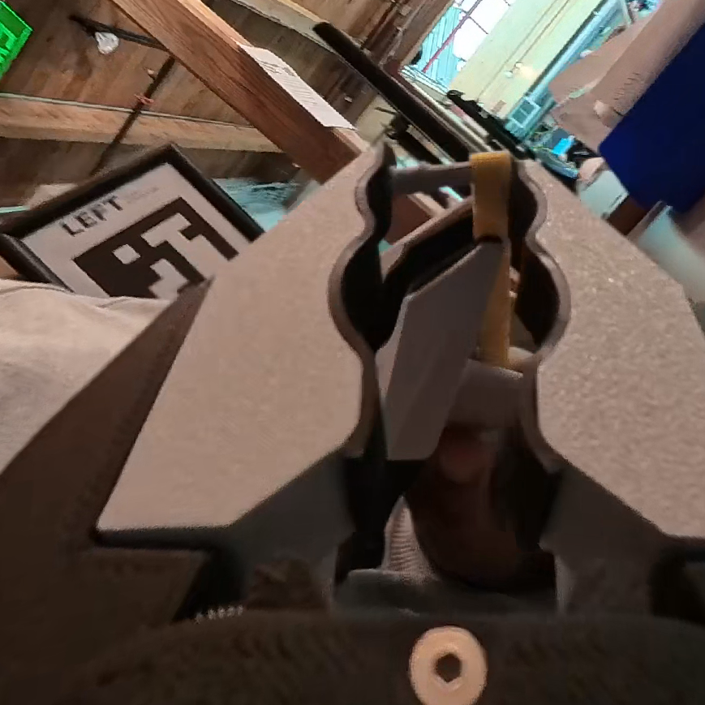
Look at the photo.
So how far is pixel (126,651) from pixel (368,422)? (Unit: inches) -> 1 in
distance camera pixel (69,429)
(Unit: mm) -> 82 mm
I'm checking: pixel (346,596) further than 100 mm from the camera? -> Yes
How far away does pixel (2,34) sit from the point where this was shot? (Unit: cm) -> 308 cm
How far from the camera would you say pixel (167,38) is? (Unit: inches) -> 85 in
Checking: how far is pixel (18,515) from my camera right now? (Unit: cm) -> 8 cm
